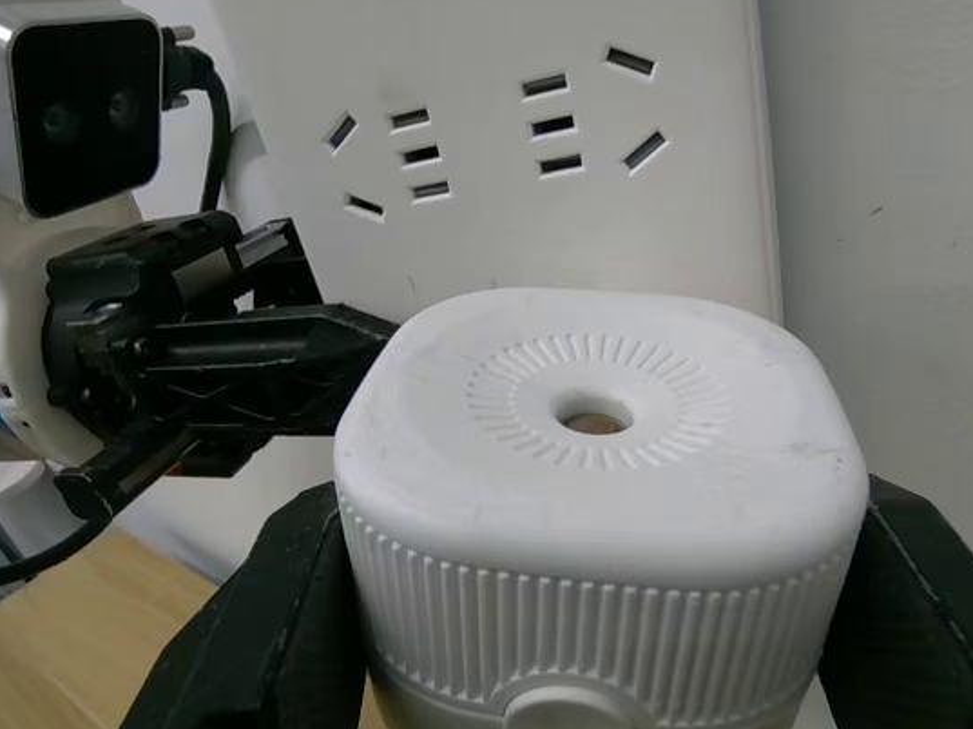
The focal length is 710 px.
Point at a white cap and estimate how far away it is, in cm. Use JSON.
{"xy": [600, 608], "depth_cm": 6.3}
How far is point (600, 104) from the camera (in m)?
0.108
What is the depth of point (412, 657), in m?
0.073
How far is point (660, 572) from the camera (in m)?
0.062
